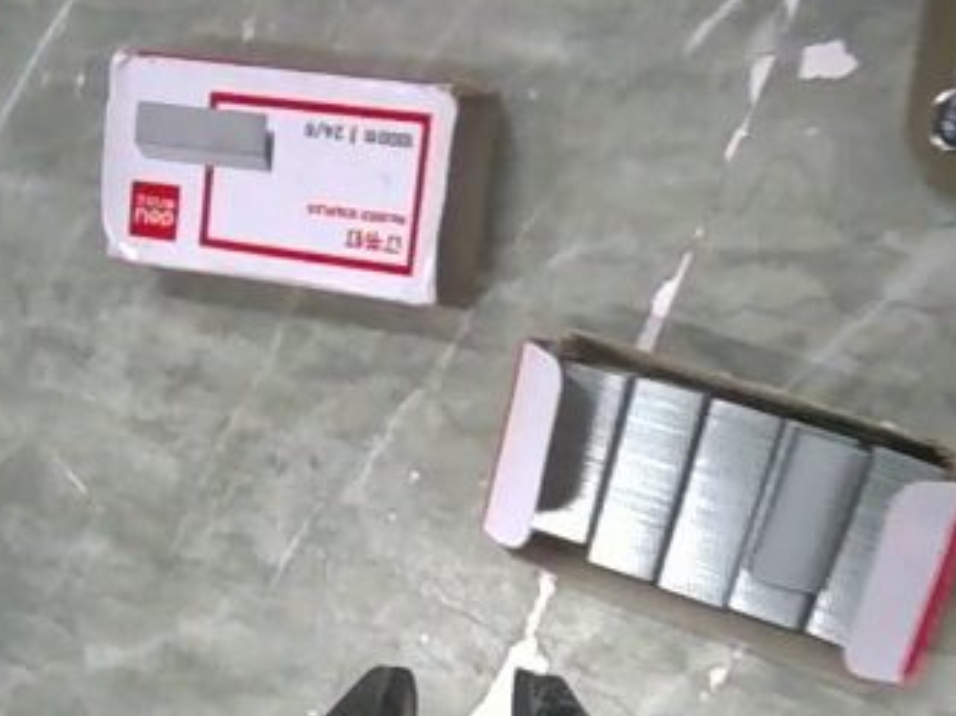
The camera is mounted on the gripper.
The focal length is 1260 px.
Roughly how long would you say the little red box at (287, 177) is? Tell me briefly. 7 cm end to end.
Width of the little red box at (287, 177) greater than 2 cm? yep
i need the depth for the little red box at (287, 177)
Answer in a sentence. It's about 22 cm away.
